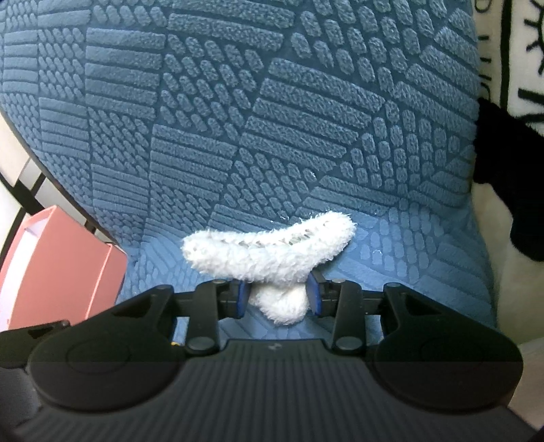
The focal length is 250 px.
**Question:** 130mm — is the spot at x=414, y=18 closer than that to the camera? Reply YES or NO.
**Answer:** YES

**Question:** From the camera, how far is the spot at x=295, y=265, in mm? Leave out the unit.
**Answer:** 124

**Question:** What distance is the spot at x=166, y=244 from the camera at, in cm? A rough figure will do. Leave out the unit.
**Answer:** 25

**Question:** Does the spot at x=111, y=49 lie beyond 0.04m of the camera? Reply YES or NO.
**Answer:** YES

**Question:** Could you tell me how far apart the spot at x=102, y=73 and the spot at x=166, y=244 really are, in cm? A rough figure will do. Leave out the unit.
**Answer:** 19

